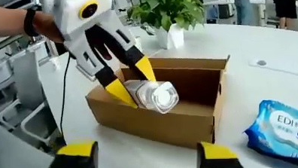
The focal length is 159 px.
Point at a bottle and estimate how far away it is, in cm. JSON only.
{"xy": [156, 96], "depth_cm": 15.9}
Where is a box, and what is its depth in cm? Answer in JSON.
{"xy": [148, 121], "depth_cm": 28.3}
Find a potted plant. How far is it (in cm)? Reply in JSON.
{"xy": [167, 13], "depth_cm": 69.0}
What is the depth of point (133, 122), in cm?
30.7
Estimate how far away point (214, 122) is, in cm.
21.6
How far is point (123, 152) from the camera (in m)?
0.29
